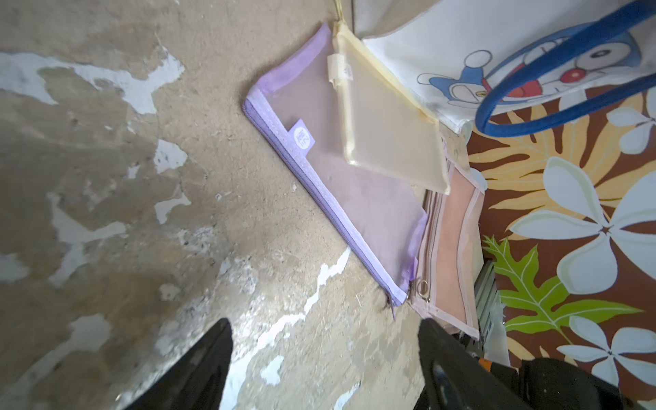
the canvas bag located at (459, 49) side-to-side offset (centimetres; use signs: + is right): 12.8
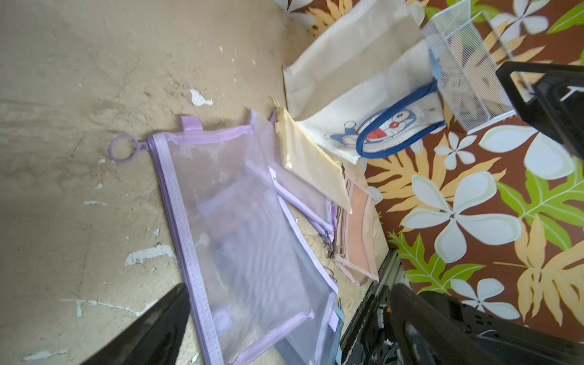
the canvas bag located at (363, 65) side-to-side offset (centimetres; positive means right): 12.1
